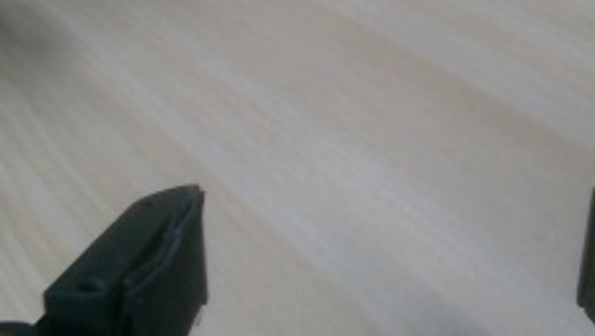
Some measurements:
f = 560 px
What's the camera depth reading for pixel <6, 120>? Use centimeters. Answer in JSON.
=> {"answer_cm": 24.0}
How far from pixel <19, 334> is pixel <192, 174>? Use centimeters. Answer in JSON.
=> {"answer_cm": 13.2}
Of pixel <19, 334> and pixel <218, 174>, which one is farther from the camera? Answer in JSON.
=> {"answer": "pixel <218, 174>"}
Checking: how far is pixel <6, 120> from pixel <197, 288>? Use centimeters. Answer in JSON.
=> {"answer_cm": 18.3}
What's the camera's distance to pixel <81, 239>? Use centimeters. Answer in JSON.
=> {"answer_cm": 19.4}
farther from camera: pixel <197, 288> or pixel <192, 174>? Answer in JSON.
=> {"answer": "pixel <192, 174>"}
Estimate depth: pixel <588, 14>. Use centimeters. Answer in JSON.
=> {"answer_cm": 19.0}
How far from pixel <81, 239> is pixel <218, 174>? Use centimeters. Answer in JSON.
=> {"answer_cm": 5.1}
